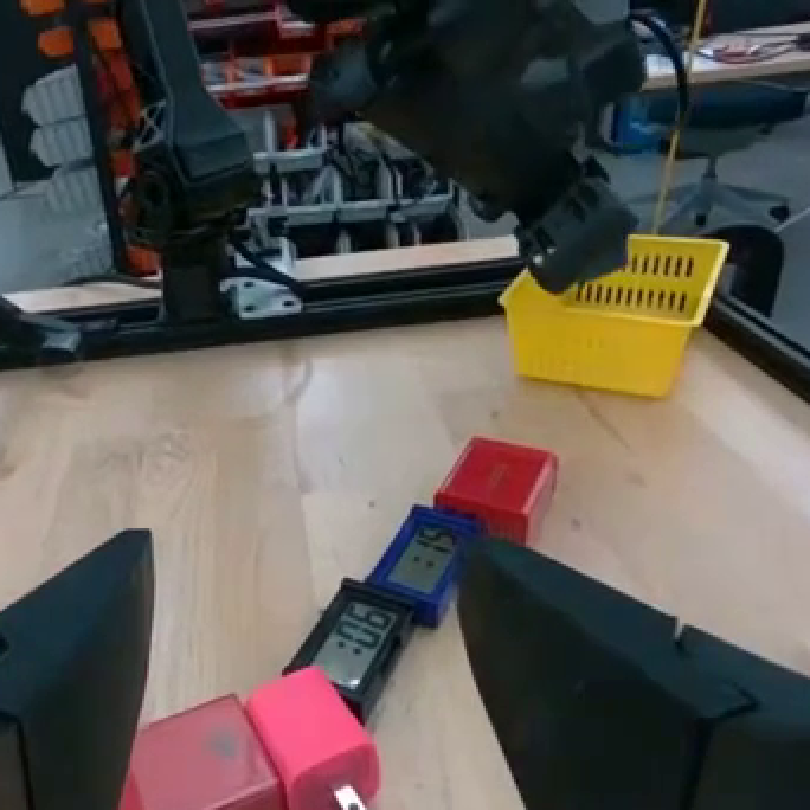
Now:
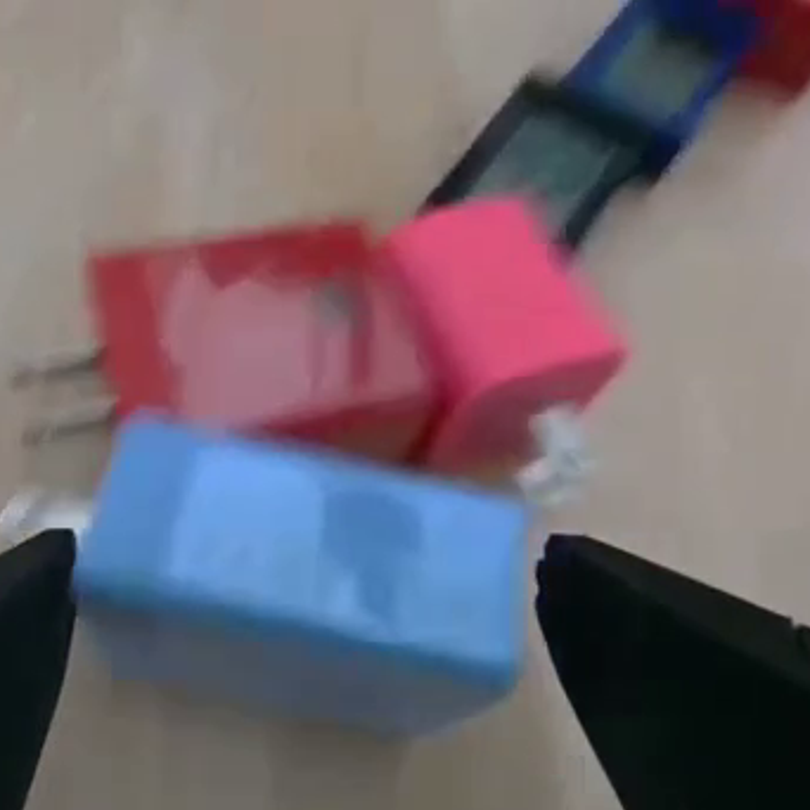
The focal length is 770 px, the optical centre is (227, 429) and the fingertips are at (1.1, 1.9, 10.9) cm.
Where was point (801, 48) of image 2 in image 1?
[507, 536]
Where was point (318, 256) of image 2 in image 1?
[213, 719]
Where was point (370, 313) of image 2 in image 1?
[242, 747]
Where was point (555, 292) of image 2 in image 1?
[333, 717]
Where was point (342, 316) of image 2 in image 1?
[226, 751]
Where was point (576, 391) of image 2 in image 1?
[347, 772]
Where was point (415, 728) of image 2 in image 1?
out of view
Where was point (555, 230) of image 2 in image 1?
[363, 673]
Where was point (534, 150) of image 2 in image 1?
[350, 624]
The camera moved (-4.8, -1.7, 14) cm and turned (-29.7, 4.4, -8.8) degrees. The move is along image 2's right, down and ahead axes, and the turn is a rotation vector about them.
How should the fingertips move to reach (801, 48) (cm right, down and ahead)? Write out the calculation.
Same point in image 1: (507, 536)
Lens distortion: small
Corrected for the turn = (507, 536) rotated by (29.7, -4.4, 8.8) degrees = (465, 165)
Parallax in x = 465 - 801 = -336 px
Pixels from centre = 465 - 227 = 238 px
Depth = (focal length · move right - pixels from centre · move ahead) / parallax = (770 · (-4.8) - 238 · 14) / (-336) = (-3696 - 3332) / (-336) = -7028 / (-336) = 20.9 cm
Right of the camera ≈ 15.8 cm
Down from the camera ≈ -10.5 cm
From the fingertips = (right, down, depth) - fingertips = (15.8, -10.5, 20.9) - (1.1, 1.9, 10.9) = (14.7, -12.4, 10.0) cm
Between the fingers? no
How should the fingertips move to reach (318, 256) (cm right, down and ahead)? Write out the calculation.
Same point in image 1: (213, 719)
Lens distortion: small
Corrected for the turn = (213, 719) rotated by (29.7, -4.4, 8.8) degrees = (143, 298)
Parallax in x = 143 - 318 = -175 px
Pixels from centre = 143 - 227 = -84 px
Depth = (focal length · move right - pixels from centre · move ahead) / parallax = (770 · (-4.8) - (-84) · 14) / (-175) = (-3696 - (-1176)) / (-175) = -2520 / (-175) = 14.4 cm
Right of the camera = (x - centre x) · depth / focal length = (318 - 227) · 14.4 / 770 = 1.7 cm
Down from the camera = (y - centre y) · depth / focal length = (256 - 429) · 14.4 / 770 = -3.2 cm
From the fingertips = (right, down, depth) - fingertips = (1.7, -3.2, 14.4) - (1.1, 1.9, 10.9) = (0.6, -5.1, 3.5) cm
Between the fingers? no
